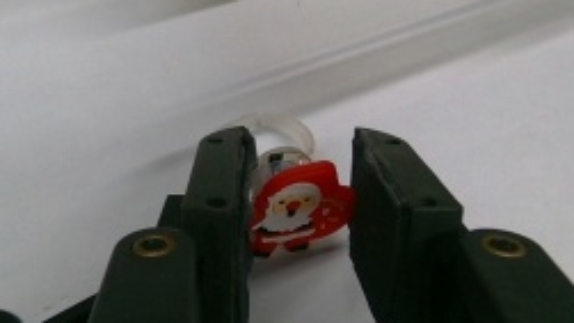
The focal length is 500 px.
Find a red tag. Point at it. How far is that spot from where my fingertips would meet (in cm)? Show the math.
Where the fingertips would meet: at (307, 200), depth: about 11.4 cm
Red tag: at (303, 202), depth: about 9.3 cm
Forward = object depth - fingertip depth = 9.3 - 11.4 = -2.1 cm
Right of the fingertips: about -0.3 cm
Down from the fingertips: about -0.1 cm
Straight-line distance = sqrt(forward^2 + right^2 + down^2) = sqrt((-2.1)^2 + (-0.3)^2 + (-0.1)^2) = 2.1 cm
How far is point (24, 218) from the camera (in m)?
0.106
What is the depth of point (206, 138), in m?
0.112
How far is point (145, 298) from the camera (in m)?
0.063
